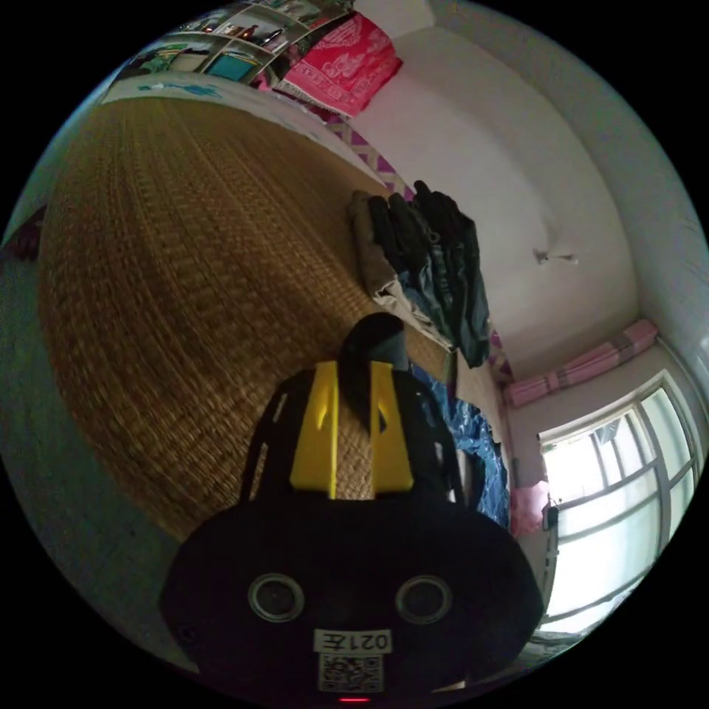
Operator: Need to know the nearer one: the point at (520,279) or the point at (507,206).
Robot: point at (507,206)
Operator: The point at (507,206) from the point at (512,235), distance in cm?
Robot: 36
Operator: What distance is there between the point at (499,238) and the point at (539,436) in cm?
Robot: 240
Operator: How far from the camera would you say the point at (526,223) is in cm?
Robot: 164
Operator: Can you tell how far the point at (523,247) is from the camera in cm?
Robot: 183
